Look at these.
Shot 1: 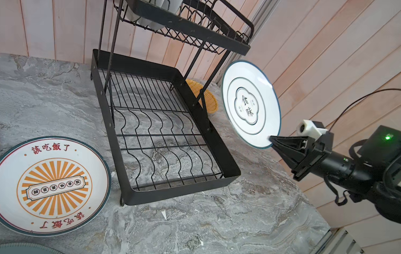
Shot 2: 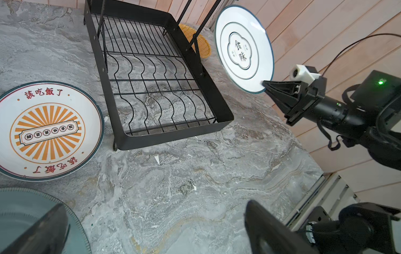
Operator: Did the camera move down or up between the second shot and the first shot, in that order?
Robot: Up
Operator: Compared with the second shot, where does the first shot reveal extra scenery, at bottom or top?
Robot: Top
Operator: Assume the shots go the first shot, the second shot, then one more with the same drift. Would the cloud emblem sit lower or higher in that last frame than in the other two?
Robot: Higher
